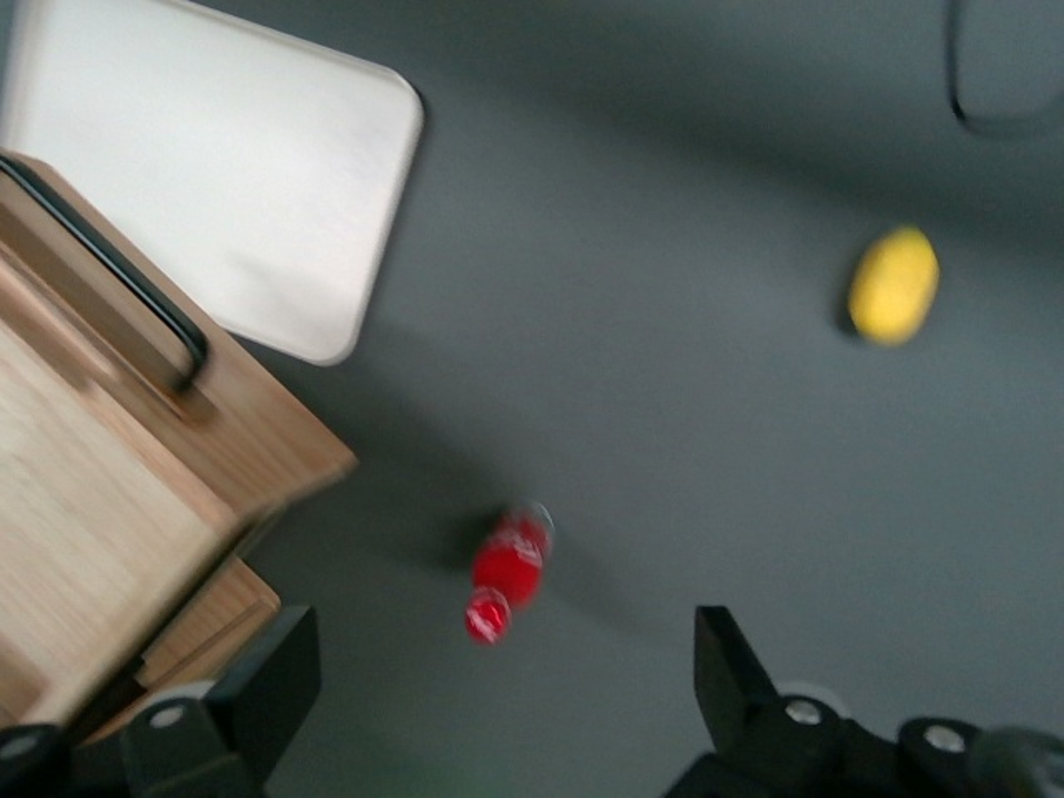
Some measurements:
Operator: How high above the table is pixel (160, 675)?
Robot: About 16.6 centimetres
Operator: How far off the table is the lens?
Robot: About 58.5 centimetres
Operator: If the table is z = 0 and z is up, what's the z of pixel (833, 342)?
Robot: About 0.0 centimetres
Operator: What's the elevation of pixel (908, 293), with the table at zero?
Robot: About 4.9 centimetres
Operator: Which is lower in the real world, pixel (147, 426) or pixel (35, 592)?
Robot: Pixel (35, 592)
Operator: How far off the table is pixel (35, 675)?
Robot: About 22.2 centimetres
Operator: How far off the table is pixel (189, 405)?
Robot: About 27.2 centimetres
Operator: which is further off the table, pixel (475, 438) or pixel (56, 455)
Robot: Pixel (56, 455)
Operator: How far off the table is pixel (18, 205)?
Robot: About 27.4 centimetres
